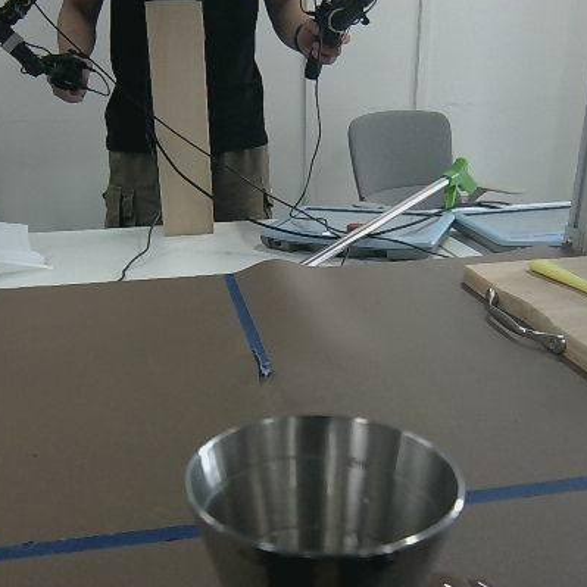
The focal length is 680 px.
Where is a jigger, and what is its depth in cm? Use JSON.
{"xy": [327, 512], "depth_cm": 20.7}
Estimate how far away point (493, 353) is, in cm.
49.2
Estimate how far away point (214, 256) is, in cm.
113.4
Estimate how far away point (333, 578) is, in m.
0.159
